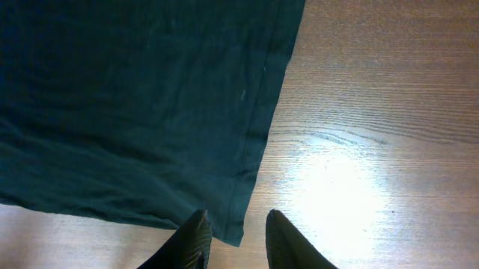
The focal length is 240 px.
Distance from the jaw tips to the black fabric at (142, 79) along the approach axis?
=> about 189 mm
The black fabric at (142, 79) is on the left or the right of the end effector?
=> left
